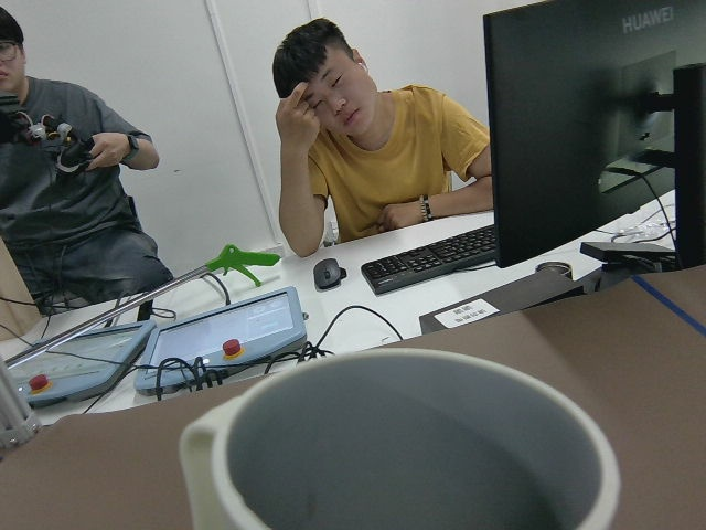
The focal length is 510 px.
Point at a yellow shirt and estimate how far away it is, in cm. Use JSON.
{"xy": [437, 138], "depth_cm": 129.9}
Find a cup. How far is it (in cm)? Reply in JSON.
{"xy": [391, 438], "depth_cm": 14.9}
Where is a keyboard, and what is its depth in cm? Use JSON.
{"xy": [469, 248], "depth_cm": 105.7}
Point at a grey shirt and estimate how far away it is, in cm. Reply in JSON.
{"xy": [45, 207], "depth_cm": 149.8}
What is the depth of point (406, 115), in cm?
128.8
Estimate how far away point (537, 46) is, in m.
0.589
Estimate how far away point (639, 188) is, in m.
0.764
